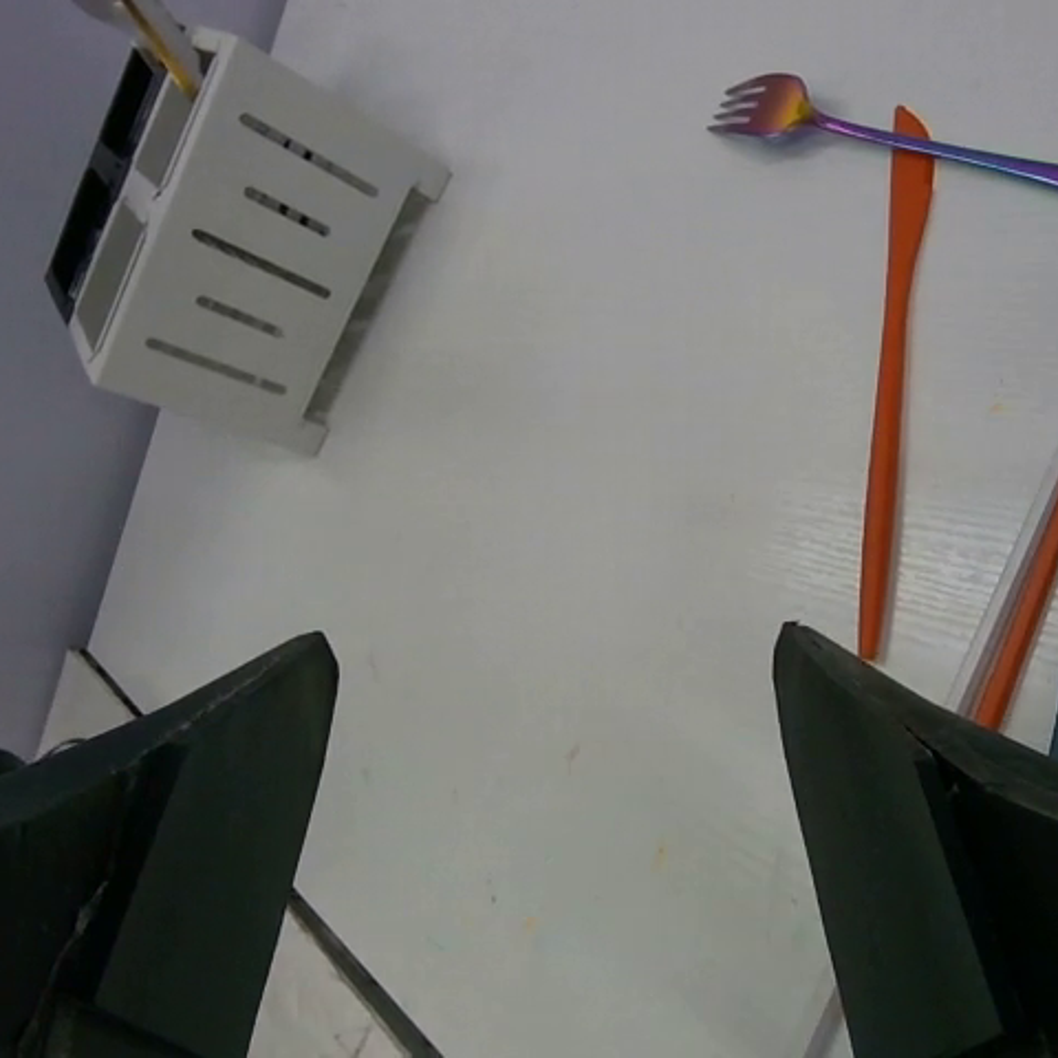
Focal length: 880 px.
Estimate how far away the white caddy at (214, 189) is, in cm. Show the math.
True size ≈ 18.3 cm
Opposite edges: (117, 393), (275, 63)
Apparent size = √((275 - 117)² + (393 - 63)²) = 366 px
Distance = focal length · true size / apparent size = 880 · 18.3 / 366 = 44.0 cm
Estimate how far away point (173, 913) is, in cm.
8.9
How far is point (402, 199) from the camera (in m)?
0.48
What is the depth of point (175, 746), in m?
0.09
